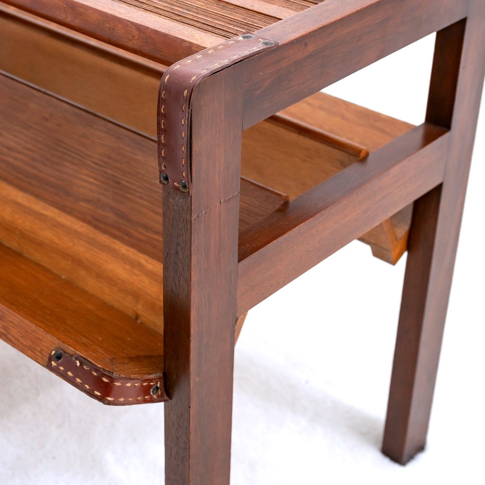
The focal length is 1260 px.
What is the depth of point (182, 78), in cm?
84.5
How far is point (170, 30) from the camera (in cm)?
92.5
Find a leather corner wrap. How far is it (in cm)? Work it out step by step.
Position in the image: (182, 98)
Endpoints: (160, 181), (243, 34)
Span in pixels = sqrt((243 - 160)^2 + (181 - 34)^2) = 169 px
Real span: about 11.5 cm
Depth = focal length * real span / span in pixels = 1260 * 11.5 / 169 = 85.7 cm
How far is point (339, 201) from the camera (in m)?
1.027
